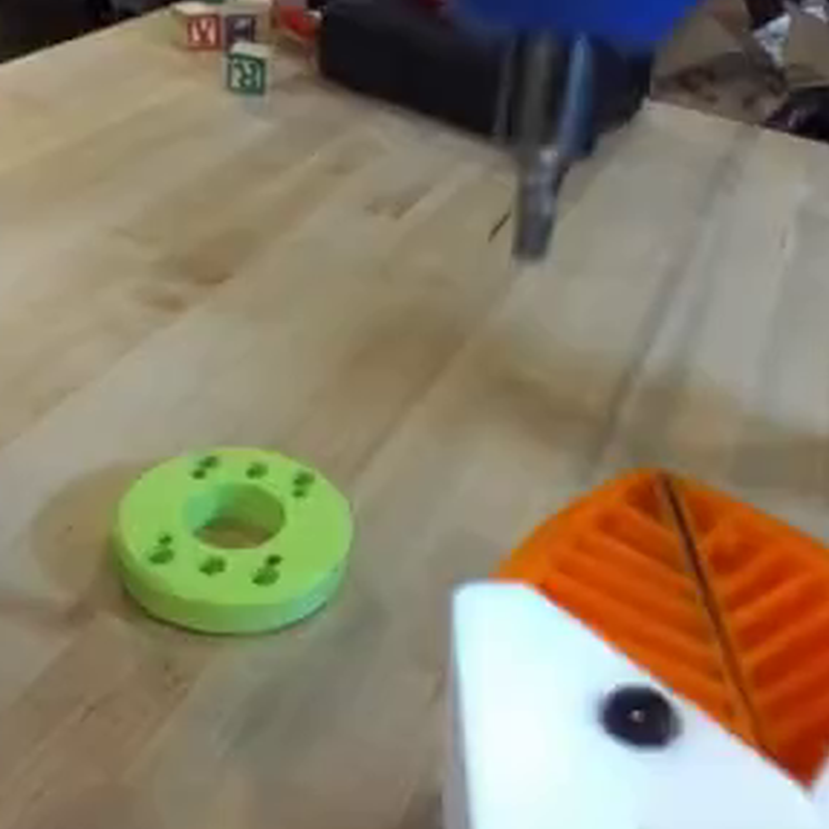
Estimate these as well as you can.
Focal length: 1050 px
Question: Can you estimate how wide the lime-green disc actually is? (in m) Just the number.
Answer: 0.085

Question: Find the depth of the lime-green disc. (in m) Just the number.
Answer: 0.414

